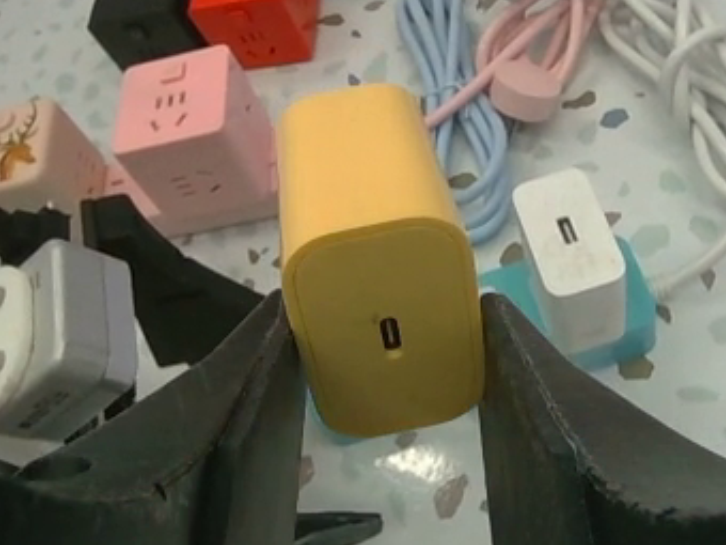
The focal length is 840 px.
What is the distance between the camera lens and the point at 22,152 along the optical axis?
1.392ft

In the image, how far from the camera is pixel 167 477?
0.072 metres

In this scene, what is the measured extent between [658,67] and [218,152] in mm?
239

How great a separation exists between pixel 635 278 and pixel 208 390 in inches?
11.74

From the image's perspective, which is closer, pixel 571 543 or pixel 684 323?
pixel 571 543

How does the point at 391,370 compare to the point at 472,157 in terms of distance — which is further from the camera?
the point at 472,157

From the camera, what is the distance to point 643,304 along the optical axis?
1.179 feet

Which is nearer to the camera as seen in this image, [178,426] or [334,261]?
[178,426]

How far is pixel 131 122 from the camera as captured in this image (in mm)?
411

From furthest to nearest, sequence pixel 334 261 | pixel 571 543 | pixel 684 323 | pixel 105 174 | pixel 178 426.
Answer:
pixel 105 174 > pixel 684 323 > pixel 334 261 > pixel 178 426 > pixel 571 543

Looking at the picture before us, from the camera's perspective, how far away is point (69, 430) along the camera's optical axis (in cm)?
23.6

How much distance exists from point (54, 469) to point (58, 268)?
0.508ft

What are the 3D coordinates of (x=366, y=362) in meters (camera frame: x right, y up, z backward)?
(0.001, -0.013, -0.128)

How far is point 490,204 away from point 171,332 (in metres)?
0.165

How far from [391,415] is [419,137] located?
0.044 metres

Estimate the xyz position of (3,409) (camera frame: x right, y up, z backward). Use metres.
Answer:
(-0.089, -0.034, -0.216)

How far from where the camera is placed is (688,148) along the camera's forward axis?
0.421 meters

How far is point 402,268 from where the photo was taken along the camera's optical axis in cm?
11.9

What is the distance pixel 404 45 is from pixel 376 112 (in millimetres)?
387

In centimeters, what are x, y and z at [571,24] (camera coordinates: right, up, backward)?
(11.2, 13.4, -44.0)

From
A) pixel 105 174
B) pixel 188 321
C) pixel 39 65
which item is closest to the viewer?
pixel 188 321

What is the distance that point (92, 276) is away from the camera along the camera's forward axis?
0.229m

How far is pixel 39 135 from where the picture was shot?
42.8 centimetres
